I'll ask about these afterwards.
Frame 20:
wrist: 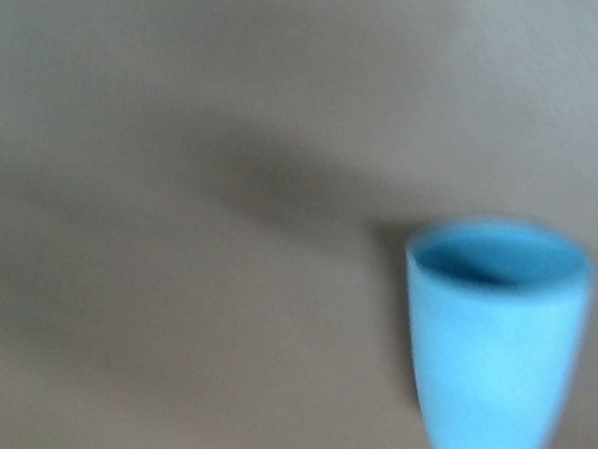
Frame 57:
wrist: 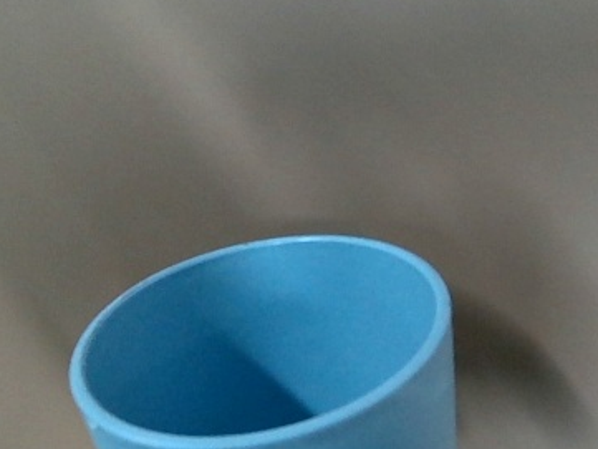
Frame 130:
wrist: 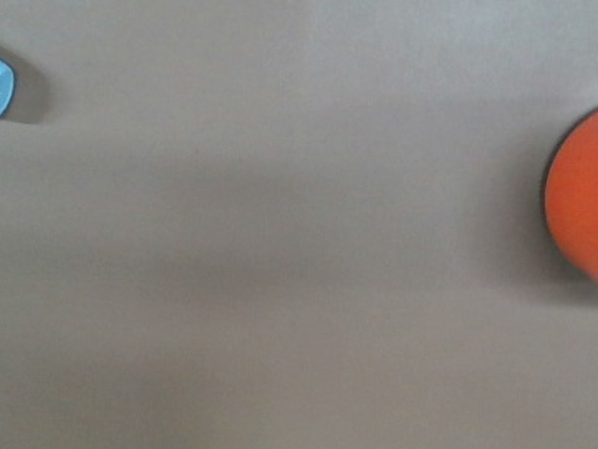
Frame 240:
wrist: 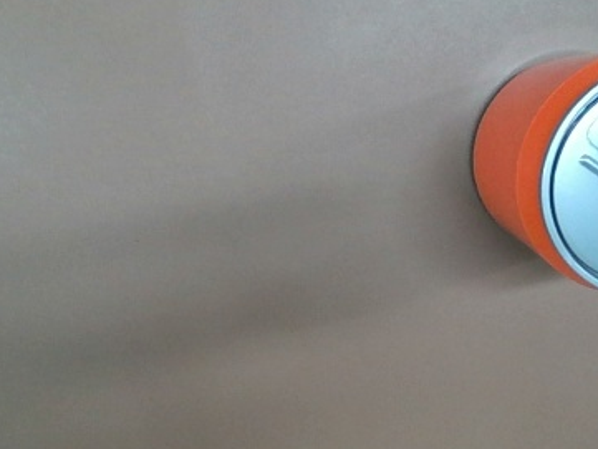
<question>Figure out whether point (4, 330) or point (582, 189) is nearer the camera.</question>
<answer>Looks like point (582, 189).</answer>
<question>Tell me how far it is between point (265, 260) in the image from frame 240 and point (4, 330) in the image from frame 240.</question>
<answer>approx 29.2 cm</answer>
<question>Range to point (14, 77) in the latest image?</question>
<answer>Point (14, 77) in the latest image sits about 63.6 cm away.</answer>
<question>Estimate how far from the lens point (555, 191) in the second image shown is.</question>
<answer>Around 15.3 cm.</answer>
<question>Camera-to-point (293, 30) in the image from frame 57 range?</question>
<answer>It's roughly 17.7 cm from the lens.</answer>
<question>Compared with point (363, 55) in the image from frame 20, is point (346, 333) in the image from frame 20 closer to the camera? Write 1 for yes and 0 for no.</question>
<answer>0</answer>
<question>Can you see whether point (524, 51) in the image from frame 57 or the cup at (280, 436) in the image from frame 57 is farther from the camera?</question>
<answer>Probably point (524, 51) in the image from frame 57.</answer>
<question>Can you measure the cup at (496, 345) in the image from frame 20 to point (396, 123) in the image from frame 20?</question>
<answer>It comes to 11.1 cm.</answer>
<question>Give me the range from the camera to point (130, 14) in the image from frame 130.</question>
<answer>Looks like 62.1 cm.</answer>
